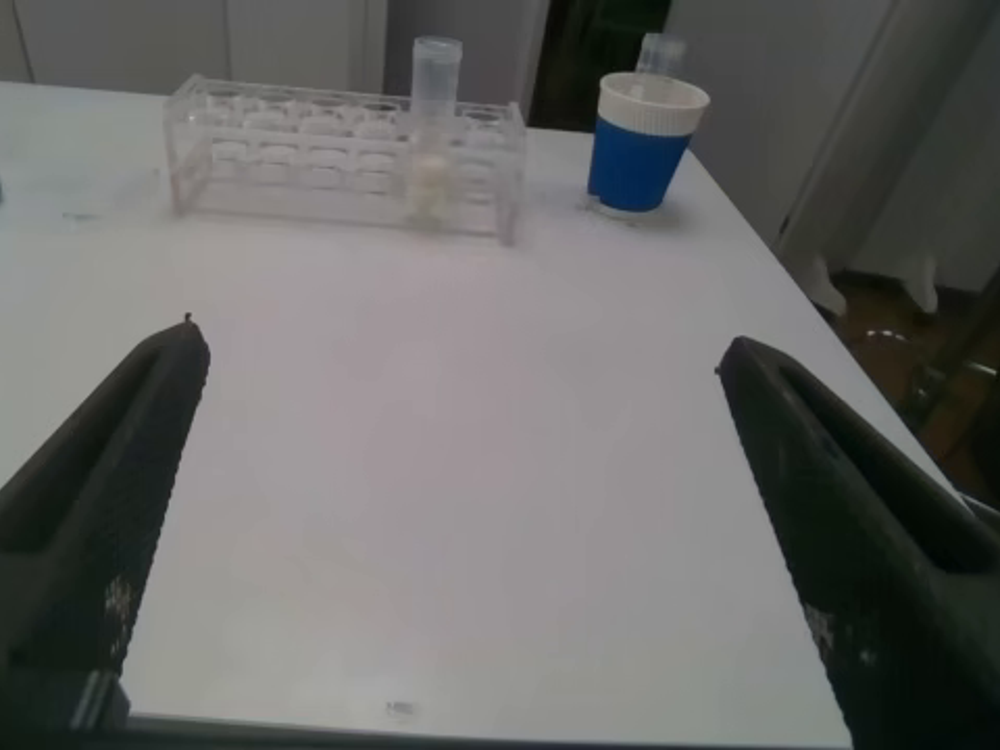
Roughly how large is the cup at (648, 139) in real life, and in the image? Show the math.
Physical size: about 9.8 cm
Edge pixels: (639, 212), (657, 76)
Apparent size = sqrt((657 - 639)^2 + (212 - 76)^2) = 137 px
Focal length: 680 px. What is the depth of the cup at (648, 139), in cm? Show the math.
Depth = focal length * physical size / apparent size = 680 * 9.8 / 137 = 48.6 cm
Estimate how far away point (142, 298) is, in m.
0.39
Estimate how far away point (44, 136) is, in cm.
55.6
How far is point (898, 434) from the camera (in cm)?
36.5
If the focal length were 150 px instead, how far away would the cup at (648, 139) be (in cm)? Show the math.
Depth = focal length * physical size / apparent size = 150 * 9.8 / 137 = 10.7 cm
